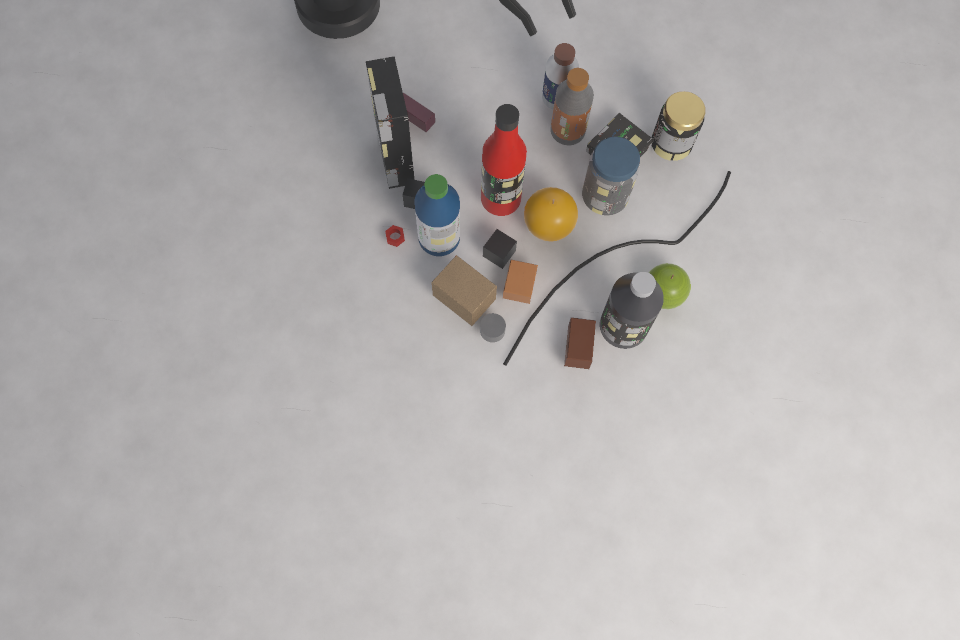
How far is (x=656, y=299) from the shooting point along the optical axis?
1.247m

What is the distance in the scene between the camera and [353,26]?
1.504 meters

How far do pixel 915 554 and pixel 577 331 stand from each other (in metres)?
0.529

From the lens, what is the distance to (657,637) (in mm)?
1232

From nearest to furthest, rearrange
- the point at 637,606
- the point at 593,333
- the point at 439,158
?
the point at 637,606 → the point at 593,333 → the point at 439,158

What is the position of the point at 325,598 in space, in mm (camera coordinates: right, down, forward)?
(-198, 357, 1242)

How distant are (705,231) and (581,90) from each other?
27.8 cm

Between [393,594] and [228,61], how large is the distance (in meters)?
0.848

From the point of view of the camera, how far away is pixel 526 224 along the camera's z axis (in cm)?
138.6

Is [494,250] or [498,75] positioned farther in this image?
[498,75]

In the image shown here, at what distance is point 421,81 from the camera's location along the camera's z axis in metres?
1.503

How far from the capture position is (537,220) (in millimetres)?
1360

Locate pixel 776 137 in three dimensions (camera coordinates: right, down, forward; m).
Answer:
(0.452, -0.278, 1.479)

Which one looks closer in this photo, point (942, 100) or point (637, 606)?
point (637, 606)

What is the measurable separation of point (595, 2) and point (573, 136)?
10.48 inches

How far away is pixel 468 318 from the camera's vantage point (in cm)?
134.9

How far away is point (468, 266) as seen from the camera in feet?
4.406
